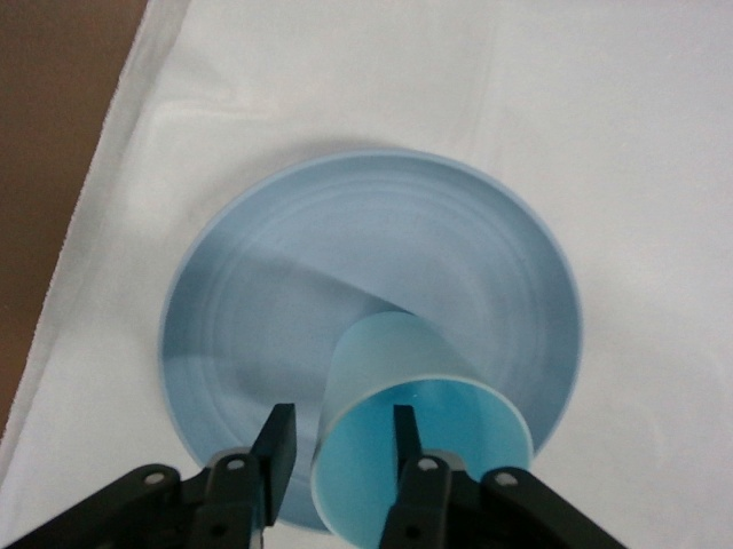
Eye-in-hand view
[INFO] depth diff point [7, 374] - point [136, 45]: 33 mm
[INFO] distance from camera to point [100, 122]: 186 mm
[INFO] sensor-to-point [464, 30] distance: 188 mm
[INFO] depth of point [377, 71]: 189 mm
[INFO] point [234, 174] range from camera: 195 mm
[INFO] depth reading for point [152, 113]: 185 mm
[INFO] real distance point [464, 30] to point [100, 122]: 159 mm
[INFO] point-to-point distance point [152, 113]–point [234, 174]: 40 mm
